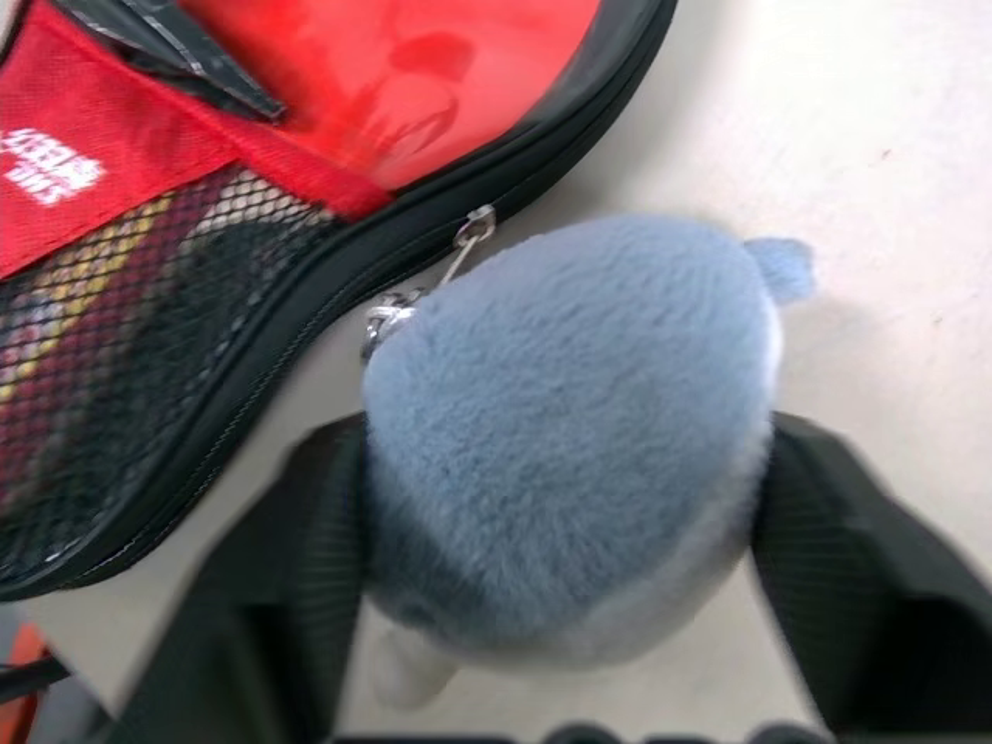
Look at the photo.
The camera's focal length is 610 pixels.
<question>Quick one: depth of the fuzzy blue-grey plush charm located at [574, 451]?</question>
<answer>7.5 centimetres</answer>
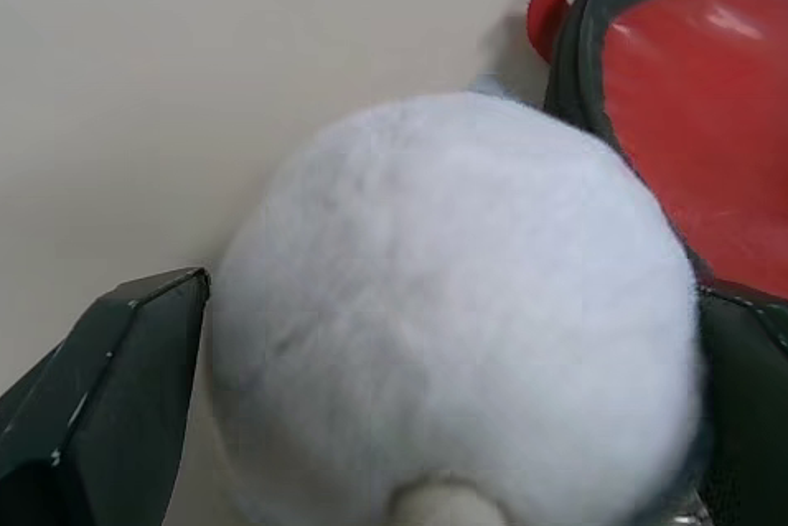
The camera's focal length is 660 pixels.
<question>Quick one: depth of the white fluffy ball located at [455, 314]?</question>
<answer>7.1 centimetres</answer>
